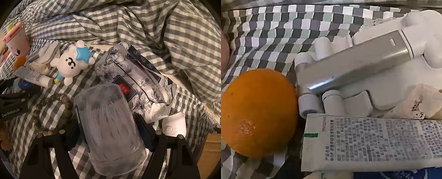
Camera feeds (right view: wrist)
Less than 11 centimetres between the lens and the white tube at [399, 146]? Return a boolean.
true
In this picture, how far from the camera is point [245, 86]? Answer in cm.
11.1 centimetres
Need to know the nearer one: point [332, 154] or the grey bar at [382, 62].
point [332, 154]
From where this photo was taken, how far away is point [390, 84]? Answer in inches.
4.3 inches
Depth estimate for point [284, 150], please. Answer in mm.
125 millimetres
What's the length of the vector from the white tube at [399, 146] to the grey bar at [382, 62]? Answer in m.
0.049 metres
